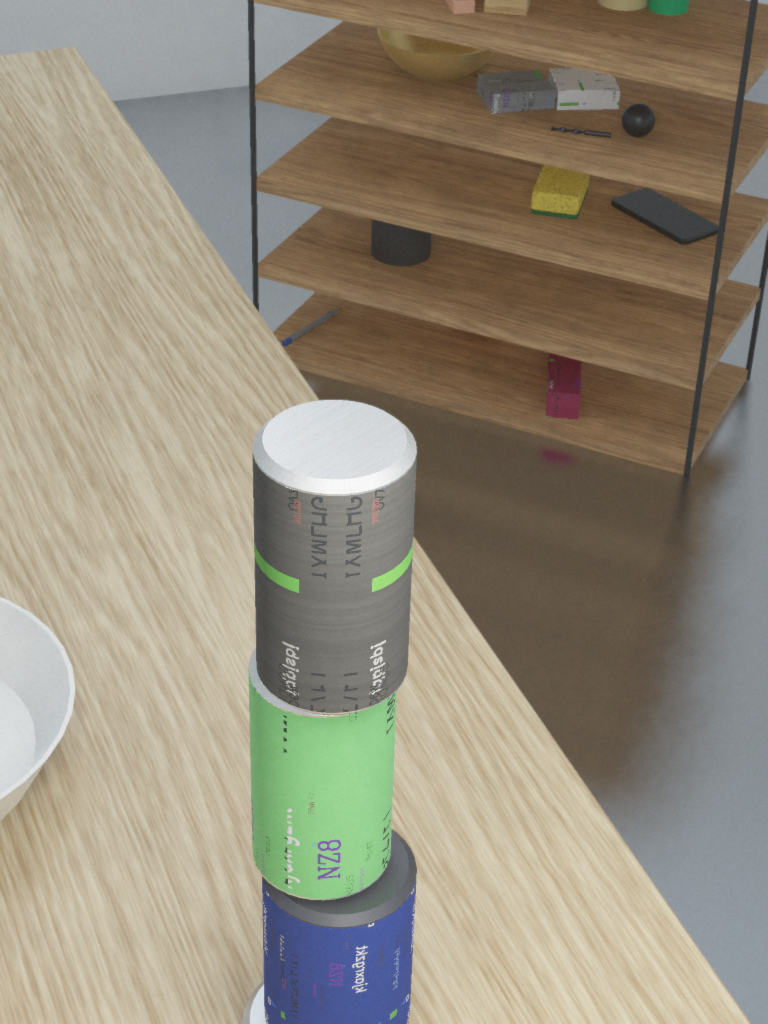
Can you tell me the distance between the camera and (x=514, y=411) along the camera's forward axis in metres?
2.62

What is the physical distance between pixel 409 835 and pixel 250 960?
5.18 inches

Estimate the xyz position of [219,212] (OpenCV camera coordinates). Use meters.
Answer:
(-0.270, -0.492, 3.120)

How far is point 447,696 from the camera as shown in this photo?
1.23 meters

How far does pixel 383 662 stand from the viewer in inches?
31.39

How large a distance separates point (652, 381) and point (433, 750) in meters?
1.58

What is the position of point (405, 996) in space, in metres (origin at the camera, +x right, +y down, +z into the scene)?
(0.011, 0.240, 0.939)

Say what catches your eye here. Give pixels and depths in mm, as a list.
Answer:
- can [342,950]: 888 mm

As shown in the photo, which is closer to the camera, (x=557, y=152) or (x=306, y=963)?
(x=306, y=963)

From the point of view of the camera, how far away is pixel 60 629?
4.168ft

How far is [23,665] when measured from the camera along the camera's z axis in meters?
1.21

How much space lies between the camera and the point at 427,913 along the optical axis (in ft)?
3.52

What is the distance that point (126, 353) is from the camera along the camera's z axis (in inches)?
61.49

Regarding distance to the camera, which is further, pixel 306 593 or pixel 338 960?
pixel 338 960

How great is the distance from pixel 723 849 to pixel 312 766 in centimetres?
122.7

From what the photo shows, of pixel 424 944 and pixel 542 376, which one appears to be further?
pixel 542 376

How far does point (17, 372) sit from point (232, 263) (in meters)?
1.47

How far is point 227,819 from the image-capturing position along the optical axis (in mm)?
1130
